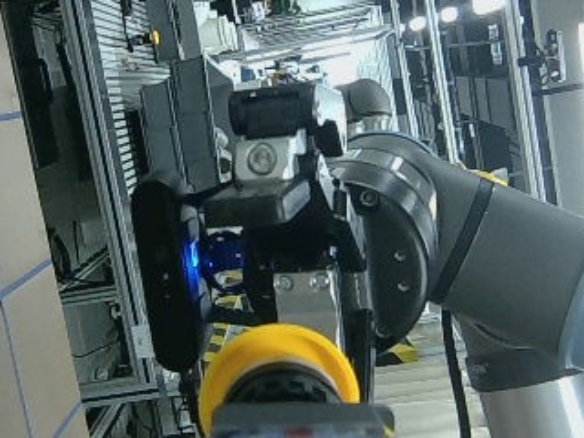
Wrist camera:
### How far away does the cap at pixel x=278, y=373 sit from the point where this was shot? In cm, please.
18.6 centimeters

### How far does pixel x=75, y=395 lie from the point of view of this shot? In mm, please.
1379 millimeters

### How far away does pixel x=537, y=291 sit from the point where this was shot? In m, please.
0.434 meters

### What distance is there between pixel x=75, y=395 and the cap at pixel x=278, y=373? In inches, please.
50.0 inches

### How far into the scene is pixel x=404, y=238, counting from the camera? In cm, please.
31.9 centimeters

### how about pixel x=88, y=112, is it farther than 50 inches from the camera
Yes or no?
yes

